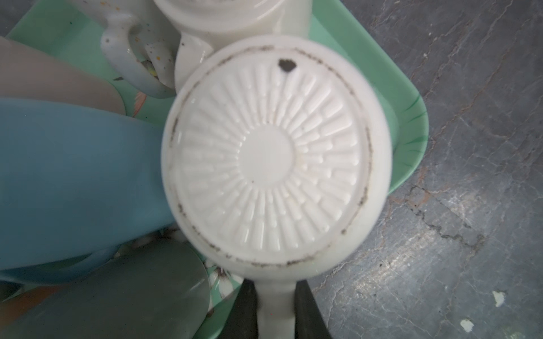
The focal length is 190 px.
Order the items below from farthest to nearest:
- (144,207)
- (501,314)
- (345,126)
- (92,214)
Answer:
1. (501,314)
2. (144,207)
3. (92,214)
4. (345,126)

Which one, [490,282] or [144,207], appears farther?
[490,282]

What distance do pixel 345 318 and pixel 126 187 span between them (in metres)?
0.178

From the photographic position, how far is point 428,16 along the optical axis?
5.84 inches

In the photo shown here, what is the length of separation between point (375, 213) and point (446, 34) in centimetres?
17.1

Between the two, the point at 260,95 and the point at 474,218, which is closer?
the point at 260,95

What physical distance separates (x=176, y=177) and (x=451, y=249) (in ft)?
0.633

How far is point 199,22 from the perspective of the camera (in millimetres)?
82

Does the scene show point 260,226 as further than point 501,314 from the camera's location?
No

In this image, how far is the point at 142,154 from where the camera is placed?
0.376 feet

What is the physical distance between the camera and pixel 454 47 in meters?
0.146

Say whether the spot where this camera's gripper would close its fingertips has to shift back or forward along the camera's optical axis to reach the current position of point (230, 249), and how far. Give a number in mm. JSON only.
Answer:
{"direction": "back", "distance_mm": 27}

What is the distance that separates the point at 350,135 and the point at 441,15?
0.551 ft

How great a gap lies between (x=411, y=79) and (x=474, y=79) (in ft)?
0.147

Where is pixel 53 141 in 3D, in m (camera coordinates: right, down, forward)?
(-0.091, -0.010, 0.076)

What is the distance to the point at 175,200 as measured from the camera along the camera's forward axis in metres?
0.072

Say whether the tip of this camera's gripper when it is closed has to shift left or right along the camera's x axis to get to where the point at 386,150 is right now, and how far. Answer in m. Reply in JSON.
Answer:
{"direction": "right", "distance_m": 0.037}

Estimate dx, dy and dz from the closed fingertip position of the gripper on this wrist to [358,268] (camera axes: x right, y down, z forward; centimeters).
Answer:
(6.5, 2.5, 5.7)

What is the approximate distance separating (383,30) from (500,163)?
0.425ft

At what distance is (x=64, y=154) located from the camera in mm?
78

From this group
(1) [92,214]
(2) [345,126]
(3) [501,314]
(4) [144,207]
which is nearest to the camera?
(2) [345,126]

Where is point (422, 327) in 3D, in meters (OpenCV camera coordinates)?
(0.111, 0.116, 0.146)

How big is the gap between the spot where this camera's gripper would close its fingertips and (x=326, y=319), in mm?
96

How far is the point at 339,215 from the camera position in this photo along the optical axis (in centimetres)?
6.3

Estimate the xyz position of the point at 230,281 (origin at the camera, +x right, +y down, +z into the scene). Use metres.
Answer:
(-0.040, 0.091, 0.161)

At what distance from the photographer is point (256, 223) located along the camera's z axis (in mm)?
67

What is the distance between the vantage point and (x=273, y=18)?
0.271 ft
